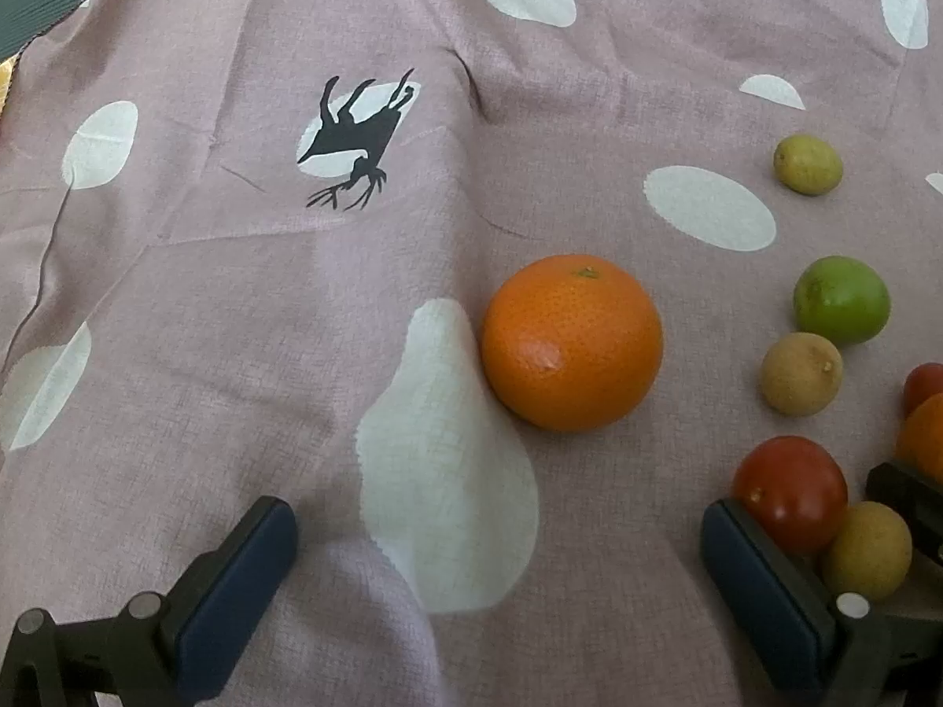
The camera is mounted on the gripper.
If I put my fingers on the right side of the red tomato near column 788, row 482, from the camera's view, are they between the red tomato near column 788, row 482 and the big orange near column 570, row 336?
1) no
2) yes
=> 1) no
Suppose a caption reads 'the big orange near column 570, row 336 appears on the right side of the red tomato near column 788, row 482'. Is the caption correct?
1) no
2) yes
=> 1) no
